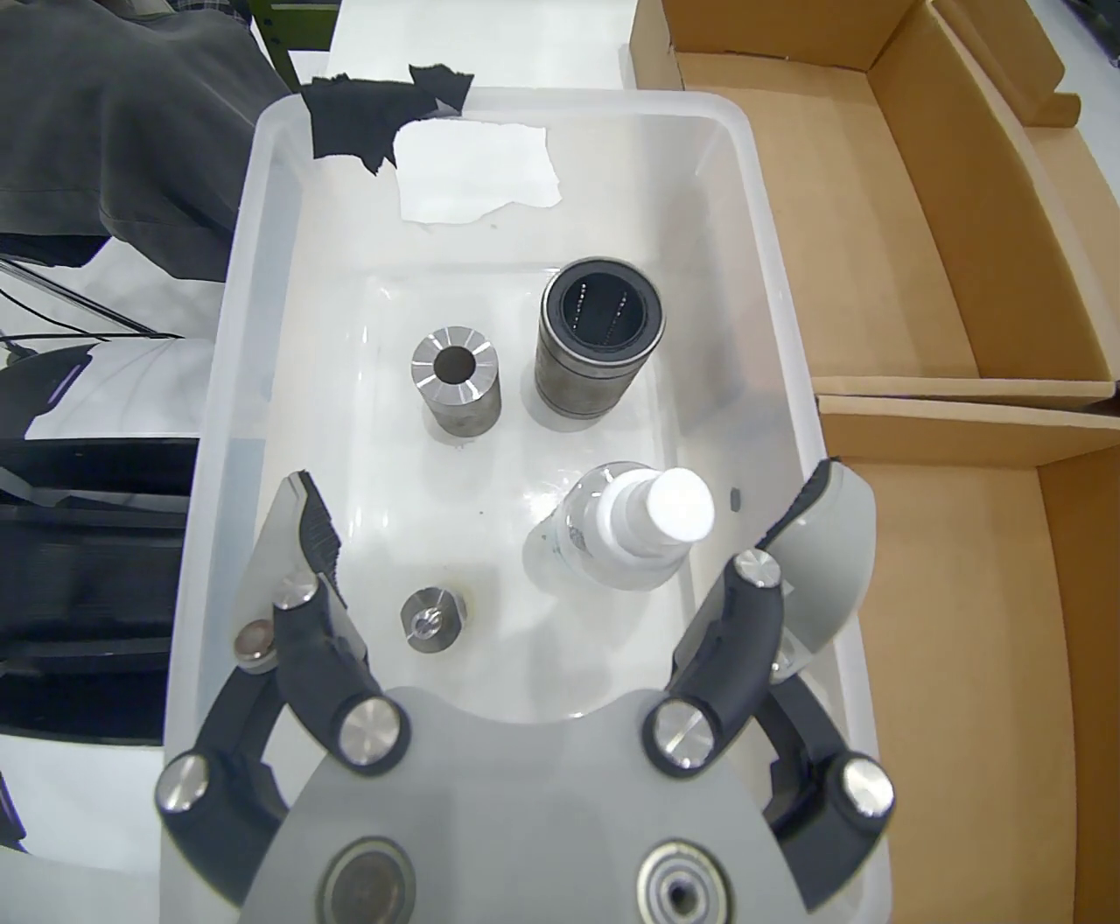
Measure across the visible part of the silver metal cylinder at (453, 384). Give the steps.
Real size ≈ 3.6 cm
Edge pixels: (425, 402), (497, 359)
Size in pixels = √((497 - 425)² + (402 - 359)²) = 84 px
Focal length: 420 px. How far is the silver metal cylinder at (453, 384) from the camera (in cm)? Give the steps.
Distance = focal length · real size / size in pixels = 420 · 3.6 / 84 = 18.0 cm
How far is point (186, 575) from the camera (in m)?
0.111
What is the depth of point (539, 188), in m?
0.201
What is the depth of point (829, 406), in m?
0.166
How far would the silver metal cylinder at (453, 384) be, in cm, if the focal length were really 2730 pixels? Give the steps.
Distance = focal length · real size / size in pixels = 2730 · 3.6 / 84 = 117.0 cm
